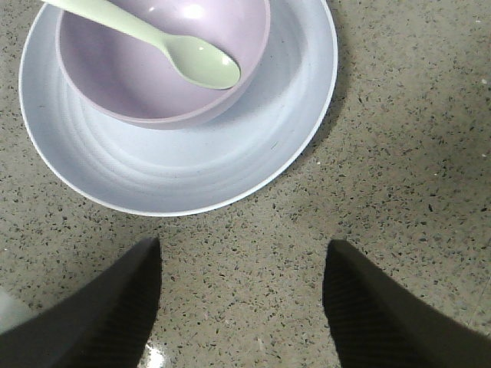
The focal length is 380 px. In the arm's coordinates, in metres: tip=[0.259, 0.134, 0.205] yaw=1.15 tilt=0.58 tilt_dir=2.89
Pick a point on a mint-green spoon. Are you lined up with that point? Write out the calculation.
Mint-green spoon: at (202, 64)
Where the gripper would land: (262, 256)
Gap right in the picture ≈ -0.043 m
Gap up in the picture ≈ 0.133 m
Picture right, in the arm's axes = (cos(yaw), sin(yaw)) = (cos(1.15), sin(1.15)) = (0.408, 0.913)
Picture up, in the arm's axes = (-sin(yaw), cos(yaw)) = (-0.913, 0.408)
Move = gap right · picture right + gap up · picture up = -0.043 · (0.408, 0.913) + 0.133 · (-0.913, 0.408) = (-0.139, 0.015) m
Goal = tip + move = (0.259, 0.134) + (-0.139, 0.015) = (0.120, 0.149) m
Distance to move = √((-0.139)² + 0.015²) = 0.140 m
Lined up (within 0.02 m)? 0.140 ≥ 0.02, so no
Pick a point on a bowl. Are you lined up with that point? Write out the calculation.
Bowl: at (120, 73)
Where the gripper would land: (262, 256)
Gap right in the picture ≈ -0.101 m
Gap up in the picture ≈ 0.127 m
Picture right, in the arm's axes = (cos(yaw), sin(yaw)) = (cos(1.15), sin(1.15)) = (0.408, 0.913)
Picture up, in the arm's axes = (-sin(yaw), cos(yaw)) = (-0.913, 0.408)
Move = gap right · picture right + gap up · picture up = -0.101 · (0.408, 0.913) + 0.127 · (-0.913, 0.408) = (-0.157, -0.040) m
Goal = tip + move = (0.259, 0.134) + (-0.157, -0.040) = (0.102, 0.094) m
Distance to move = √((-0.157)² + (-0.040)²) = 0.162 m
Lined up (within 0.02 m)? 0.162 ≥ 0.02, so no
